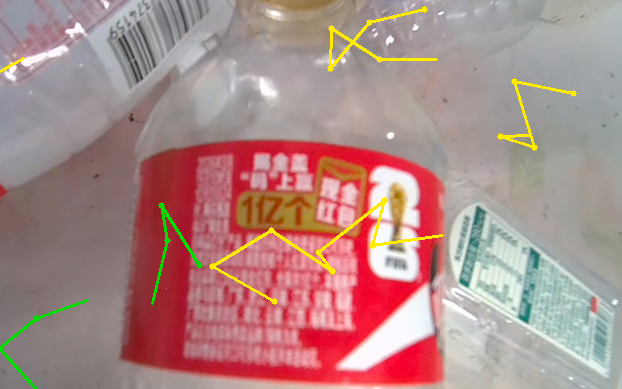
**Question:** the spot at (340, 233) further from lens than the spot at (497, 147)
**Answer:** no

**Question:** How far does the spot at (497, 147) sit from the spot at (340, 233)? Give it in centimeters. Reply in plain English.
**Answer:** Estimated: 24.6 cm.

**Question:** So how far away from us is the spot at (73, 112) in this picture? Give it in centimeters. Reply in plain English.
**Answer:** The camera is 11.7 cm from the spot at (73, 112).

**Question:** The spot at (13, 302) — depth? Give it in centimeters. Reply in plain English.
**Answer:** I'd estimate 14.1 cm.

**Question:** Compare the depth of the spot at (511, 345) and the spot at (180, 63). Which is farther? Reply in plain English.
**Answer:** The farther one is the spot at (511, 345).

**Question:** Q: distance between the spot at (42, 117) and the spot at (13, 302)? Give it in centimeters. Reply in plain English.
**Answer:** approx 6.6 cm

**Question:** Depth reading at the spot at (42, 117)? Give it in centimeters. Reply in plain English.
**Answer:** Depth: 11.2 cm.

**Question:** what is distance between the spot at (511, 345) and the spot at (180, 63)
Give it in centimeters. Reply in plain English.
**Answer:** It's about 14.4 cm.

